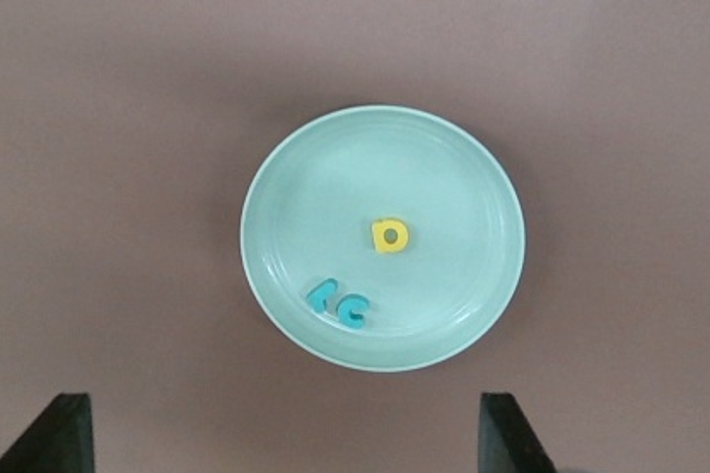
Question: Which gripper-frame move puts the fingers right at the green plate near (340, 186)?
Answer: 1.8 centimetres to the right, 1.4 centimetres up, 31.0 centimetres forward

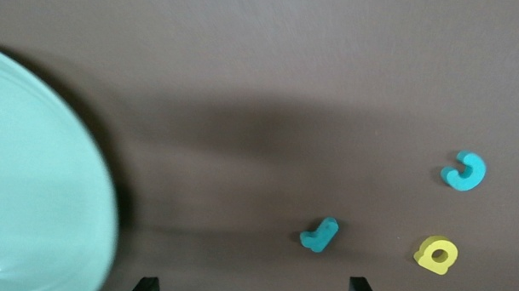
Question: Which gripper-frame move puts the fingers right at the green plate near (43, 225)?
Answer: 13.8 centimetres to the left, 1.7 centimetres up, 4.5 centimetres forward

